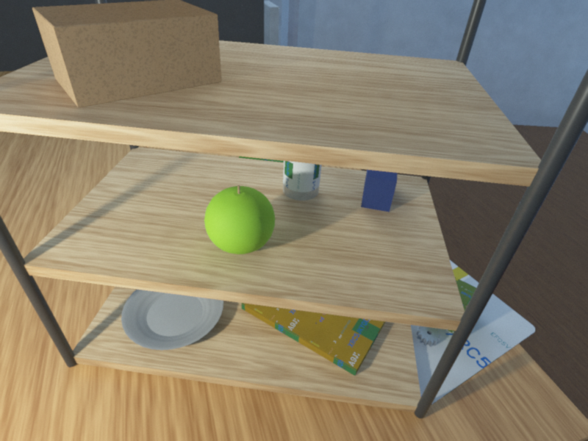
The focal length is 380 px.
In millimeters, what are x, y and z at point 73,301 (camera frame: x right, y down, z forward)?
(-372, 137, 644)

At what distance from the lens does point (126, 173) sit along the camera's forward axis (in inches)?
23.31

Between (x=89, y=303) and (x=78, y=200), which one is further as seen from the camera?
(x=78, y=200)

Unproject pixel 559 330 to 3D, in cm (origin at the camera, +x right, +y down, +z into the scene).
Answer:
(117.6, 48.6, 168.7)

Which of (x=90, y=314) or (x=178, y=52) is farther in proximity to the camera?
(x=90, y=314)

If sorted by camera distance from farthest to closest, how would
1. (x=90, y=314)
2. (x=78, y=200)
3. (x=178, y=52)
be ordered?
(x=78, y=200), (x=90, y=314), (x=178, y=52)

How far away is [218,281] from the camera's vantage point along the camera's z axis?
42.6 centimetres

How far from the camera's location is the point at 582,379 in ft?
4.932

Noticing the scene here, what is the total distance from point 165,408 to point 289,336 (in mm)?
196

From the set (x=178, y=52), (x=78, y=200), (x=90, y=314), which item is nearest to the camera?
(x=178, y=52)

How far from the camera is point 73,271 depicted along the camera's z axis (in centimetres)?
42.7

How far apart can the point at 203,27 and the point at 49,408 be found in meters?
0.513

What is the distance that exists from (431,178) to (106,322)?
247.2 cm

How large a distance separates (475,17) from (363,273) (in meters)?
0.349

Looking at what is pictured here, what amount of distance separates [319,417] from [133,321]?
308 millimetres

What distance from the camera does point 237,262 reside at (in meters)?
0.452

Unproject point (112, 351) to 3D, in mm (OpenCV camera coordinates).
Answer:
(-263, 191, 554)

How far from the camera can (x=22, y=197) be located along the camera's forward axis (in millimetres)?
867

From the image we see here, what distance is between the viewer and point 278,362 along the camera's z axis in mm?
553

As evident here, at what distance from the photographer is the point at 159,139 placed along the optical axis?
0.310 meters

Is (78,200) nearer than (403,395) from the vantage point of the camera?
No

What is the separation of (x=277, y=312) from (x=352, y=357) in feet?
0.439

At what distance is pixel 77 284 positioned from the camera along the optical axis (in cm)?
67.3
